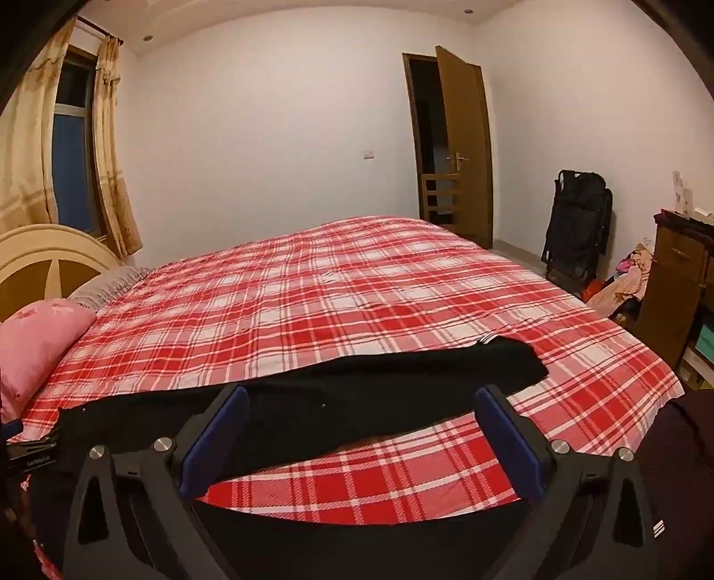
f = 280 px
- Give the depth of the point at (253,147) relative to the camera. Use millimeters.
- 1783 millimeters.
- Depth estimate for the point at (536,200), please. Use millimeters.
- Maybe 1994 millimeters.
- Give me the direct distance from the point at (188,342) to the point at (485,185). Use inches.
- I'd say 112.3 inches.
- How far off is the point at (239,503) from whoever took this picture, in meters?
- Depth: 0.215 meters.
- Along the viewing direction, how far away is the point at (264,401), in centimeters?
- About 35.3 centimeters from the camera.
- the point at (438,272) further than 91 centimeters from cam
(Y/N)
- N
